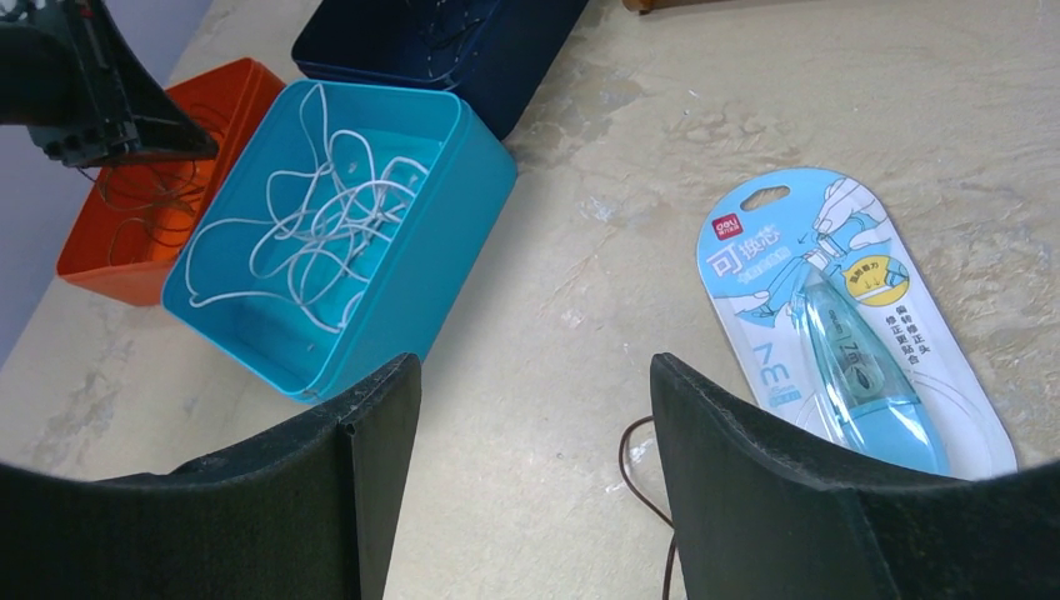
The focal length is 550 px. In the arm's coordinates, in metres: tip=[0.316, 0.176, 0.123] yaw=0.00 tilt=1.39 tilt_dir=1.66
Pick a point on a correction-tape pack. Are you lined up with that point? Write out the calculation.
Correction-tape pack: pixel (855, 365)
Where the gripper would land if lowered vertically: (651, 445)
Gap right in the picture ≈ 0.084 m
Gap up in the picture ≈ 0.016 m
Picture right, in the arm's axes = (cos(yaw), sin(yaw)) = (cos(0.00), sin(0.00)) = (1.000, 0.000)
Picture up, in the arm's axes = (-sin(yaw), cos(yaw)) = (0.000, 1.000)
Move = gap right * picture right + gap up * picture up = 0.084 * (1.000, 0.000) + 0.016 * (0.000, 1.000) = (0.084, 0.016) m
Goal = tip + move = (0.316, 0.176) + (0.084, 0.016) = (0.400, 0.192) m
Length of the move = sqrt(0.084^2 + 0.016^2) = 0.086 m
Lined up (within 0.02 m)? 0.086 >= 0.02, so no
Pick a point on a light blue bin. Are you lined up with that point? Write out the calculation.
Light blue bin: pixel (421, 121)
Where the gripper would land if lowered vertically: (651, 445)
Gap right in the picture ≈ -0.121 m
Gap up in the picture ≈ 0.214 m
Picture right, in the arm's axes = (cos(yaw), sin(yaw)) = (cos(0.00), sin(0.00)) = (1.000, 0.000)
Picture up, in the arm's axes = (-sin(yaw), cos(yaw)) = (0.000, 1.000)
Move = gap right * picture right + gap up * picture up = -0.121 * (1.000, 0.000) + 0.214 * (0.000, 1.000) = (-0.121, 0.214) m
Goal = tip + move = (0.316, 0.176) + (-0.121, 0.214) = (0.195, 0.390) m
Length of the move = sqrt((-0.121)^2 + 0.214^2) = 0.246 m
Lined up (within 0.02 m)? 0.246 >= 0.02, so no
